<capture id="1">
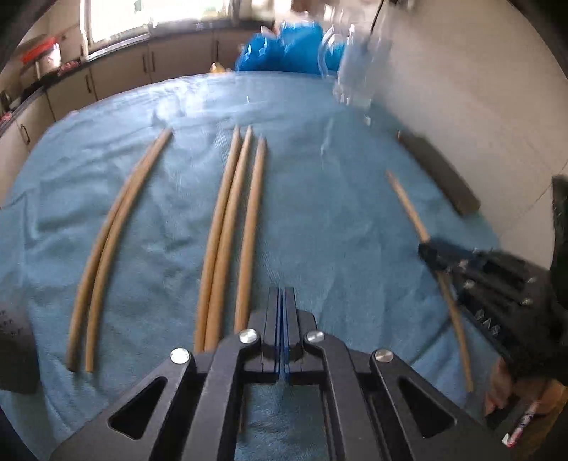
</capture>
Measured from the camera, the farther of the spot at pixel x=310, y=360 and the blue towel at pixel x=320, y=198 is the blue towel at pixel x=320, y=198.
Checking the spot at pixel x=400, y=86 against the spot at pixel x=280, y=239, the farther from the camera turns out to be the spot at pixel x=400, y=86.
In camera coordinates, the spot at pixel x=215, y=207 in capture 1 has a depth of 15.6 cm.
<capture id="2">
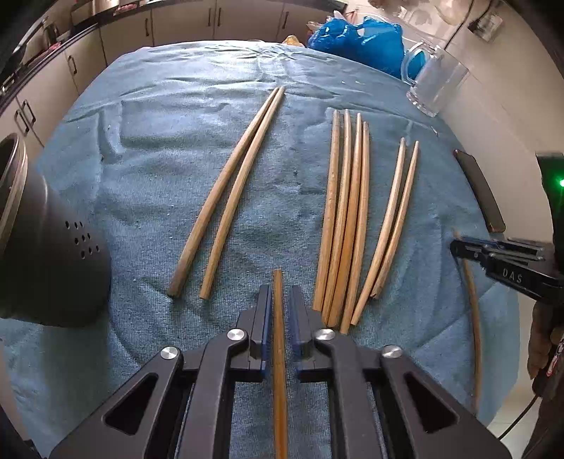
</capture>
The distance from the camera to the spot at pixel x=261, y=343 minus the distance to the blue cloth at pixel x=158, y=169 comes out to -7.3 cm.
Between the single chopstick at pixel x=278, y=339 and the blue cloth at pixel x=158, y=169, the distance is 14.9 cm.
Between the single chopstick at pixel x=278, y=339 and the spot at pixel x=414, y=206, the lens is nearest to the single chopstick at pixel x=278, y=339.
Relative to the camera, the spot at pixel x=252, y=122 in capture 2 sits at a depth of 17.9 cm.
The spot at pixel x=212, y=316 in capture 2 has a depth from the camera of 11.6 cm.
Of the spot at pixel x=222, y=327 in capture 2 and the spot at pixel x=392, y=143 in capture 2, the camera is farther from the spot at pixel x=392, y=143 in capture 2.
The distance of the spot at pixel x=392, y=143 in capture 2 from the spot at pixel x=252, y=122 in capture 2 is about 16.8 cm.
